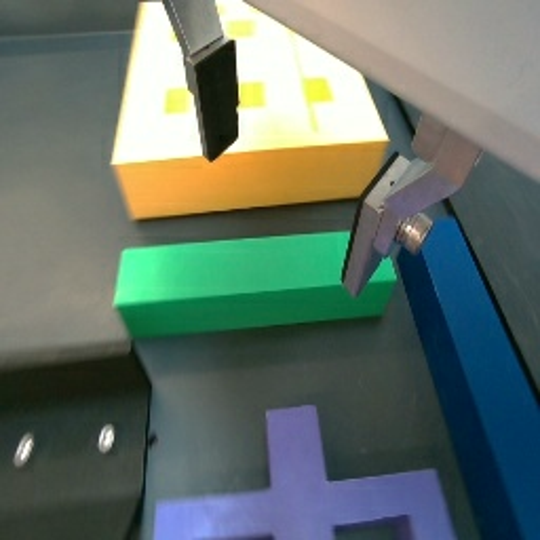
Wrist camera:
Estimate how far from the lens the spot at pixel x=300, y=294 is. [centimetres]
It's roughly 23.5 cm from the lens.
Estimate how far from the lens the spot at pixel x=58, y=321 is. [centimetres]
It's roughly 25.7 cm from the lens.
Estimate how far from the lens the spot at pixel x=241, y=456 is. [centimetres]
It's roughly 21.4 cm from the lens.
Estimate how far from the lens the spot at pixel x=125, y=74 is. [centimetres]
It's roughly 42.0 cm from the lens.
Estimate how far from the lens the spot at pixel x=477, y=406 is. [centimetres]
It's roughly 19.4 cm from the lens.
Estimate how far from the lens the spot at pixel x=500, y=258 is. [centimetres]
It's roughly 26.7 cm from the lens.
